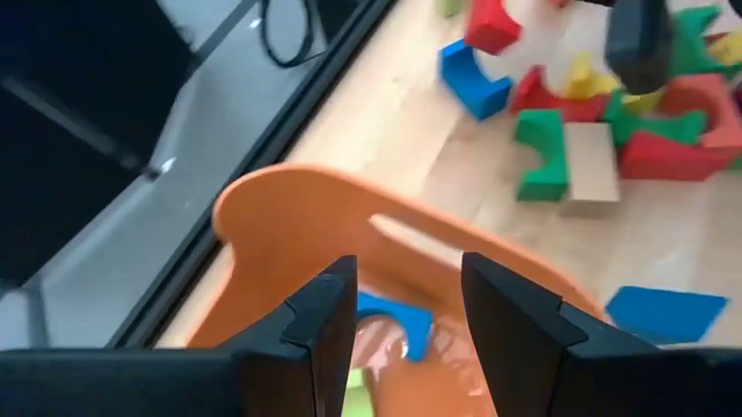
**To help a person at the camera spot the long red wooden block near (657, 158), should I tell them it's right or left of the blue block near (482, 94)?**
right

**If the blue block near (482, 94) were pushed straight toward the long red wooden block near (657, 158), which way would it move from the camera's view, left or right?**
right

